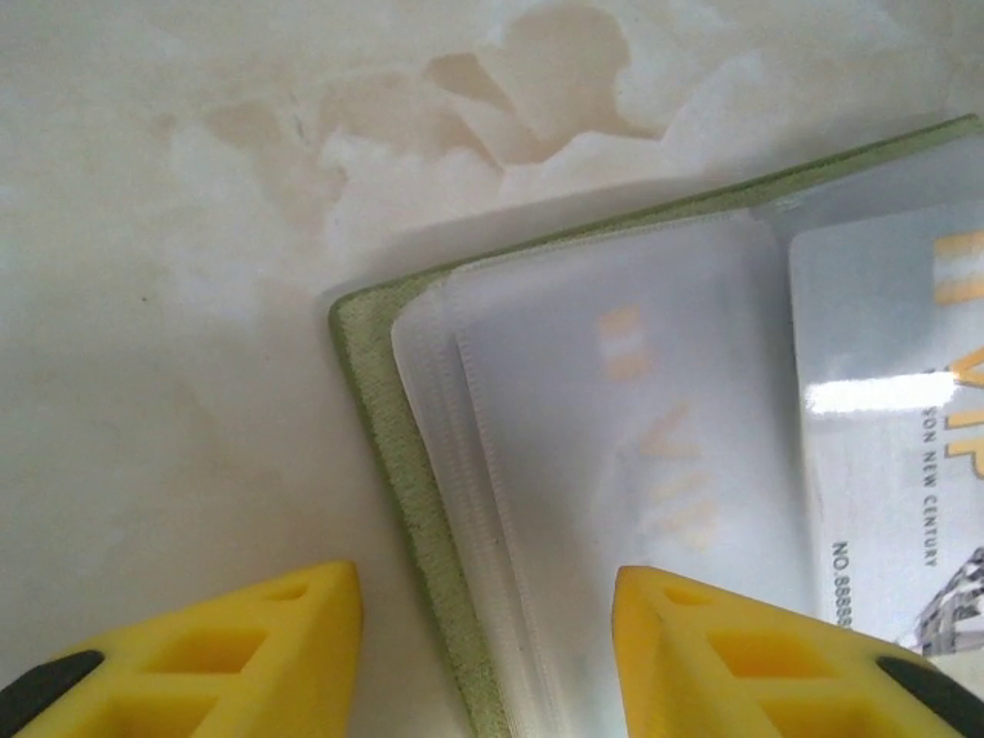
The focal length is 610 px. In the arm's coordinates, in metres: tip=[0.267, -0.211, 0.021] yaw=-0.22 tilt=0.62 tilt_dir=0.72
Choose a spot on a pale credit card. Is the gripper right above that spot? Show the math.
Pale credit card: pixel (886, 288)
Spot straight below the gripper: (467, 579)
Offset right in the picture ≈ 0.062 m
Offset up in the picture ≈ 0.049 m
Picture right, in the arm's axes = (cos(yaw), sin(yaw)) = (cos(-0.22), sin(-0.22)) = (0.976, -0.218)
Picture up, in the arm's axes = (-sin(yaw), cos(yaw)) = (0.218, 0.976)
Move = offset right × picture right + offset up × picture up = 0.062 × (0.976, -0.218) + 0.049 × (0.218, 0.976) = (0.071, 0.034) m
New position = tip + move = (0.267, -0.211) + (0.071, 0.034) = (0.338, -0.177) m
Length of the move = √(0.071² + 0.034²) = 0.079 m
Lined up (within 0.02 m)? 0.079 ≥ 0.02, so no
